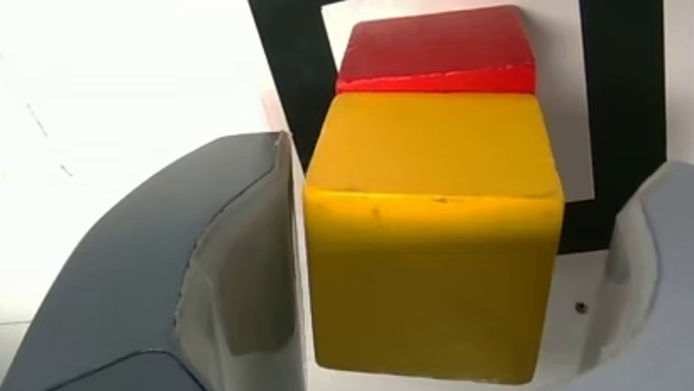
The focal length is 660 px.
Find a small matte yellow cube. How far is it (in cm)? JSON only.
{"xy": [432, 195], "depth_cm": 10.2}
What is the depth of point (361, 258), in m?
0.11
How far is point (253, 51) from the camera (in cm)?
18.1
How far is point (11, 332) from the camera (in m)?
0.27
